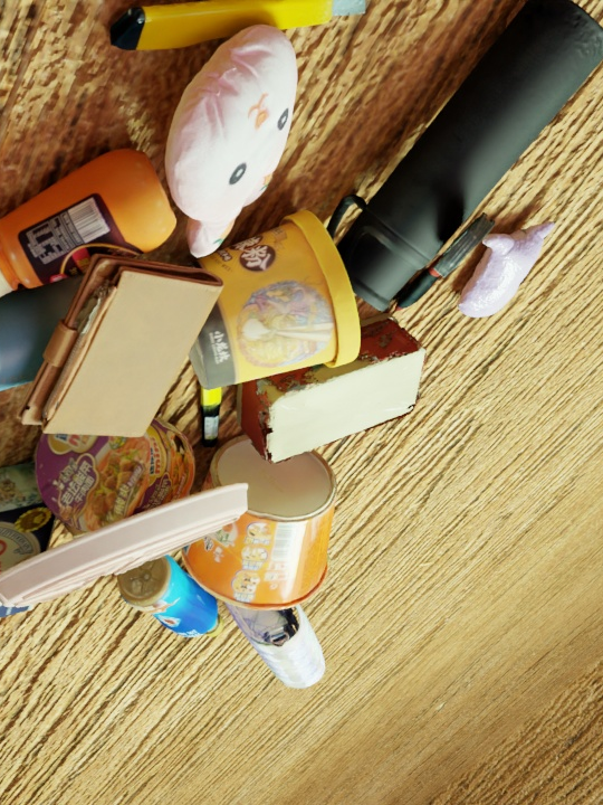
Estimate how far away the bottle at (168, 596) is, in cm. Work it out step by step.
Edges: (137, 566), (208, 634)
Real span ≈ 10.8 cm
Span in the image = √((208 − 137)² + (634 − 566)²) = 98 px
Focal length ≈ 1020 px
Distance = focal length × real span ÷ span in the image = 1020 × 10.8 ÷ 98 = 112.4 cm
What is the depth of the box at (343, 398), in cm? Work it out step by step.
Edges: (247, 436), (423, 350)
Real span ≈ 17.7 cm
Span in the image = √((423 − 247)² + (436 − 350)²) = 196 px
Distance = focal length × real span ÷ span in the image = 1020 × 17.7 ÷ 196 = 92.1 cm
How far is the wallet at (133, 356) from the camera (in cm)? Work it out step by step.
Edges: (162, 262), (79, 435)
Real span ≈ 12.7 cm
Span in the image = √((162 − 79)² + (435 − 262)²) = 192 px
Distance = focal length × real span ÷ span in the image = 1020 × 12.7 ÷ 192 = 67.5 cm
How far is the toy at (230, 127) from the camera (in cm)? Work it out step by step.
Edges: (284, 33), (190, 254)
Real span ≈ 15.2 cm
Span in the image = √((284 − 190)² + (254 − 33)²) = 240 px
Distance = focal length × real span ÷ span in the image = 1020 × 15.2 ÷ 240 = 64.6 cm
